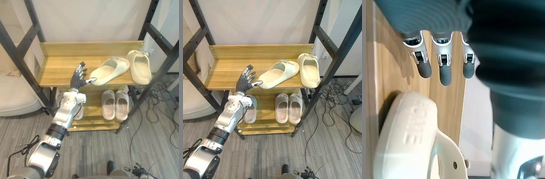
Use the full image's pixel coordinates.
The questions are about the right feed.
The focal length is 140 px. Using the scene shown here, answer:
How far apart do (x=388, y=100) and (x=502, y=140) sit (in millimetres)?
99

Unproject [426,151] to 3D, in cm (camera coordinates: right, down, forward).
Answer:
(-2.1, 4.5, 10.0)

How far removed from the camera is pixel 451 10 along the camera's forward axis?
5.8cm

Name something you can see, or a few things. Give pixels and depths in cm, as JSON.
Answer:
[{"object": "slipper", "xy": [412, 165], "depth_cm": 9.1}]

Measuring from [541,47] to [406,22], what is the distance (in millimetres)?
57

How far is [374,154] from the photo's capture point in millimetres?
115

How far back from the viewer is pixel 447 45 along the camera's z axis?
0.12 meters

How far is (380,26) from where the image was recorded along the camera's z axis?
0.09 m

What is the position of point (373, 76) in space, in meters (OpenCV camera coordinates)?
(-0.055, -0.009, 0.097)

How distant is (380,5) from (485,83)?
5.6cm

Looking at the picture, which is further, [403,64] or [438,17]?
[403,64]

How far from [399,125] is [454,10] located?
0.279 ft

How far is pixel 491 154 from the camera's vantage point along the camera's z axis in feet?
1.25

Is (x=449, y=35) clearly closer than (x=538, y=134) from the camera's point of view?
No

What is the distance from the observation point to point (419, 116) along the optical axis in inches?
4.73

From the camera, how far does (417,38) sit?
112 millimetres

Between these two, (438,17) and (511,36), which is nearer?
(511,36)

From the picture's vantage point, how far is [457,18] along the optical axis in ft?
0.21
